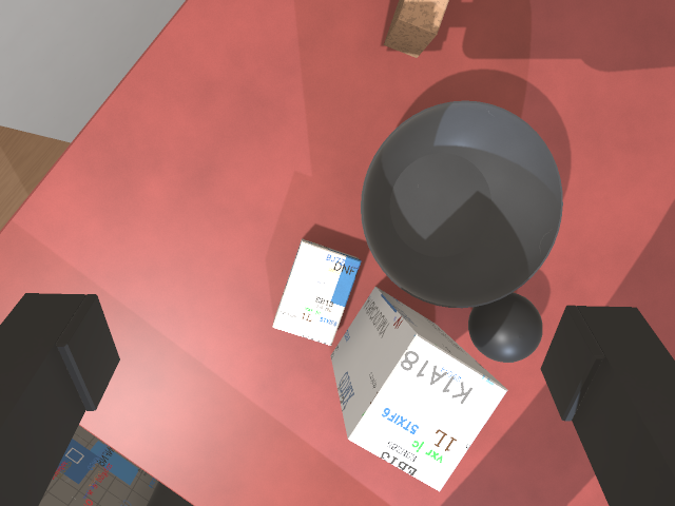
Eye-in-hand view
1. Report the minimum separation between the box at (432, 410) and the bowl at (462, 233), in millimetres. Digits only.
10
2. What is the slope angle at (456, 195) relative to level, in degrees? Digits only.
0
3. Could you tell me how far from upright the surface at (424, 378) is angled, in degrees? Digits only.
90
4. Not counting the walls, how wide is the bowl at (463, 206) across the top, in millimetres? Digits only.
121
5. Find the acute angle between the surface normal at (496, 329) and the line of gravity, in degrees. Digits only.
38
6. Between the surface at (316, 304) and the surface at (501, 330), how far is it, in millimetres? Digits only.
118
